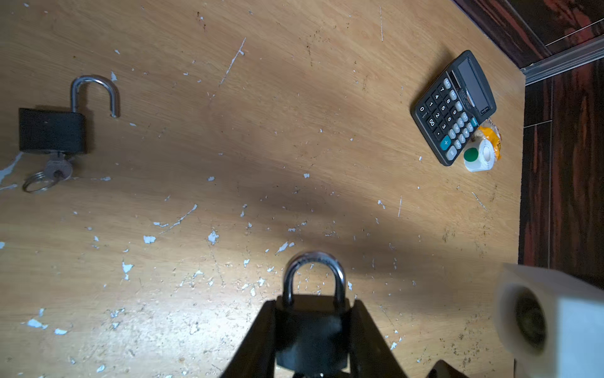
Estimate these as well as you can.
(1) At the same range, which of the black calculator at (456, 104) or the white tape roll at (479, 154) would return more points to a depth camera?
[A] the black calculator [B] the white tape roll
Solution: [A] the black calculator
(2) Ranked by vertical place in the image, with rank 1 nearest the top edge, which of the silver shackle at (315, 256) or the white tape roll at (479, 154) has the lower-numbered rank?
[A] the silver shackle [B] the white tape roll
Solution: [B] the white tape roll
(3) In which direction, leftward or rightward from the camera, would a sideways sweep of the padlock at (311, 318) bring it into contact with the black calculator at (456, 104)?
[A] leftward [B] rightward
Solution: [B] rightward
(4) A crop window is centered on the padlock at (311, 318). To re-center it on the black calculator at (456, 104), which way should it slide, right or left?
[A] right [B] left
Solution: [A] right
(5) If someone said the silver shackle at (315, 256) is to the right of the white tape roll at (479, 154) in this photo, would they be right?
[A] yes [B] no
Solution: [B] no
